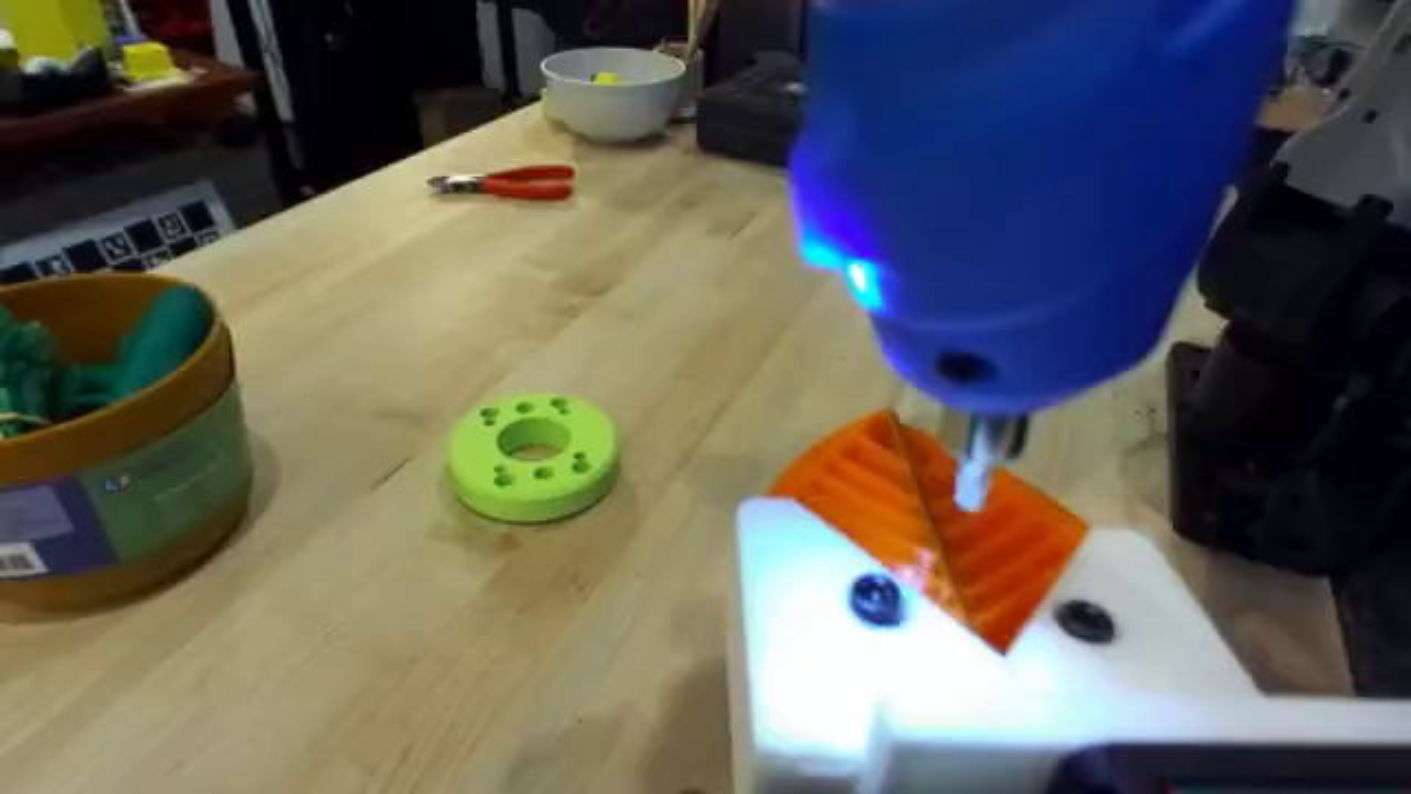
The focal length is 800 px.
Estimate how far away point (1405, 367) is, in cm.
34.5
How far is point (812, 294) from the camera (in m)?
0.61
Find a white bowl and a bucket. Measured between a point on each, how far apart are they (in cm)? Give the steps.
White bowl: at (611, 89), depth ≈ 79.4 cm
Bucket: at (111, 442), depth ≈ 30.7 cm
Gap across the image ≈ 35.5 cm
Depth gap = 79.4 - 30.7 = 48.7 cm
Total distance = √(gap across the image² + depth gap²) = √(35.5² + 48.7²) = 60.3 cm
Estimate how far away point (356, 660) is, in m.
0.33
